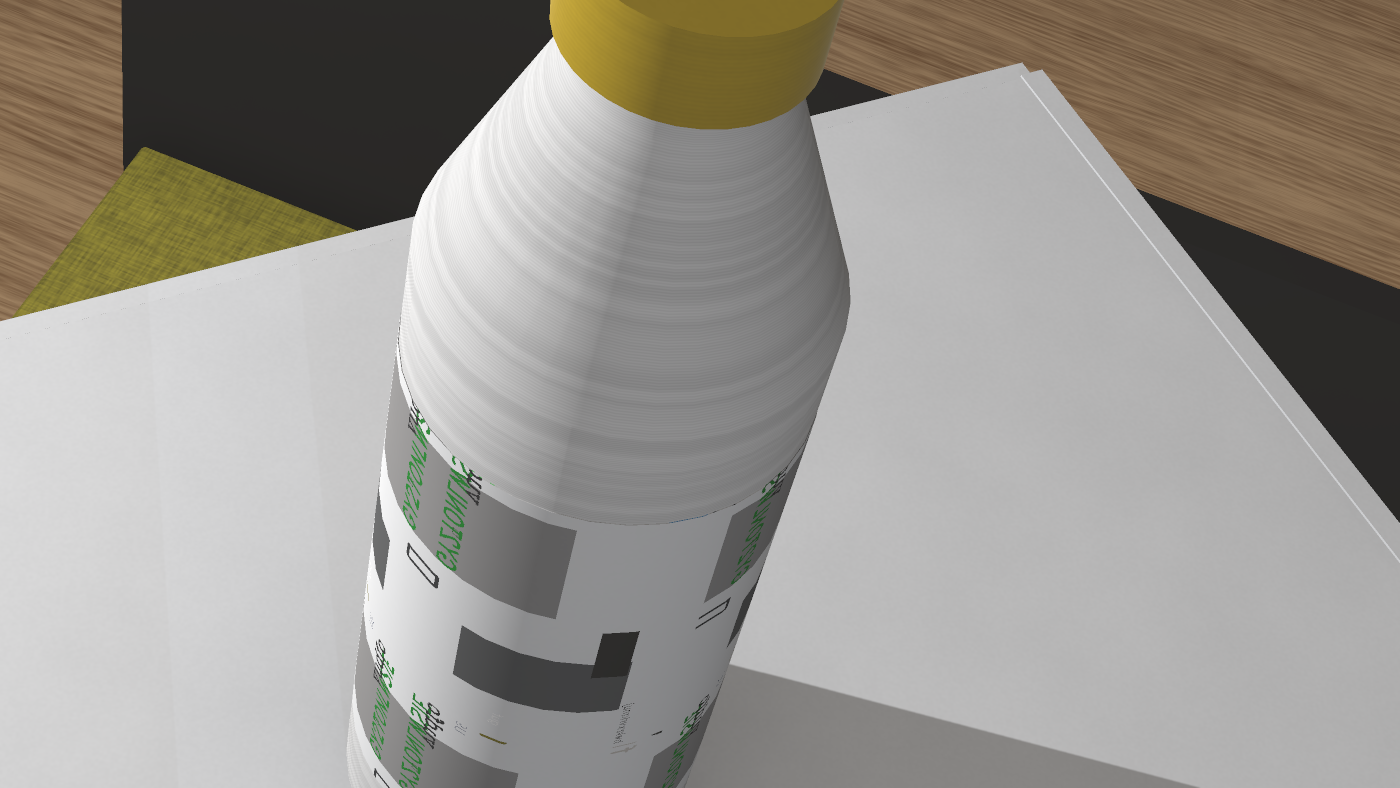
Find the real distance, not the image one, between pixel (1322, 362) and pixel (1129, 736). Give it in inches. Use a full sentence. The real-world distance between pixel (1322, 362) and pixel (1129, 736) is approximately 25.0 inches.
Find the real distance, not the image one, between pixel (1239, 572) and pixel (494, 719). Give it in inches. Use a full sentence. The real-world distance between pixel (1239, 572) and pixel (494, 719) is approximately 6.4 inches.
Find the real distance, not the image one, between pixel (151, 33) and pixel (936, 774). Give it in inches. Use a full sentence. The real-world distance between pixel (151, 33) and pixel (936, 774) is approximately 31.7 inches.
Compute the depth of pixel (574, 670) in camera coordinates. Give it in inches. Use a full sentence. The image puts pixel (574, 670) at a depth of 12.0 inches.
From where this photo was taken, how far away is pixel (1239, 572)? Give it in inches. Use a full sentence. From where the picture was taken, pixel (1239, 572) is about 16.5 inches away.
